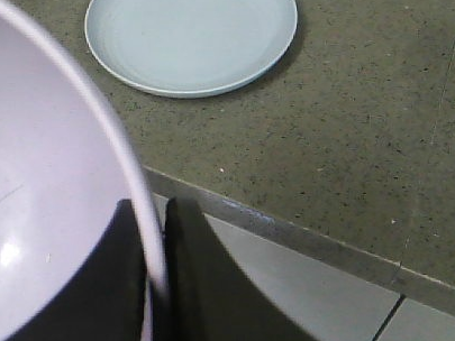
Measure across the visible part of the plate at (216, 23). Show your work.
Real size ≈ 21.7 cm
Opposite edges: (85, 23), (296, 23)
Size in pixels = 296 - 85 = 211 px
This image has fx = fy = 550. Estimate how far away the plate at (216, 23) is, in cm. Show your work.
Distance from the camera = focal length · real size / size in pixels = 550 · 21.7 / 211 = 56.6 cm
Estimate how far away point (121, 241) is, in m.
0.095
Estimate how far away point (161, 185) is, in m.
0.505
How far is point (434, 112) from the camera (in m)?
0.505
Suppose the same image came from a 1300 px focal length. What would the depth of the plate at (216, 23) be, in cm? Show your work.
Distance from the camera = focal length · real size / size in pixels = 1300 · 21.7 / 211 = 133.7 cm
